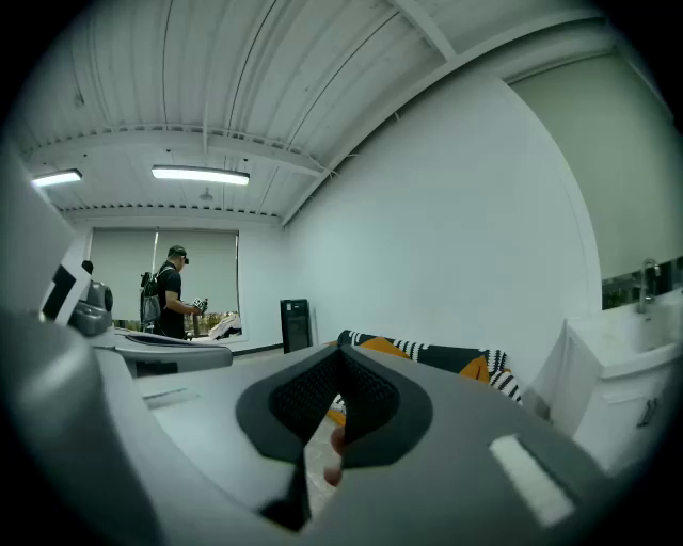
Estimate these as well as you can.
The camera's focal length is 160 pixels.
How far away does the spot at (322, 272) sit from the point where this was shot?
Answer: 2.16 m
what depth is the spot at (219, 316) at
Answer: 2.46 m
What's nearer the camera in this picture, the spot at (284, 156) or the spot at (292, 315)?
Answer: the spot at (284, 156)
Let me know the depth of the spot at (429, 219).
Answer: 1.04 m
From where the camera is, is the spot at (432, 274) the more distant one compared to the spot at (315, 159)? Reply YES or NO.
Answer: NO
